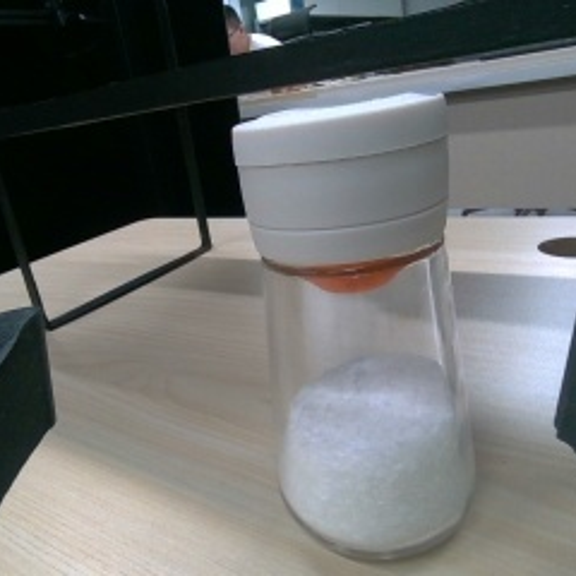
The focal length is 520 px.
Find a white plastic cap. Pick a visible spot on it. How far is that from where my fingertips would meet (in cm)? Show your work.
Where the fingertips would meet: pixel (294, 328), depth ≈ 11.2 cm
White plastic cap: pixel (342, 164), depth ≈ 11.9 cm
Forward = object depth - fingertip depth = 11.9 - 11.2 = 0.7 cm
Right of the fingertips ≈ 1.1 cm
Down from the fingertips ≈ -3.7 cm
Straight-line distance = √(forward² + right² + down²) = √(0.7² + 1.1² + (-3.7)²) = 3.9 cm
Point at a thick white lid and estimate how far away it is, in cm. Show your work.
Location: (308, 135)
Opposite edges: (233, 146), (444, 116)
Span in the image = √((444 - 233)² + (146 - 116)²) = 213 px
Real span ≈ 5.2 cm
Depth = focal length · real span / span in the image = 520 · 5.2 / 213 = 12.7 cm
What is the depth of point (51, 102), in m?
0.30
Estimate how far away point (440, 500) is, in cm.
15.7
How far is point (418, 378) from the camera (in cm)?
14.3
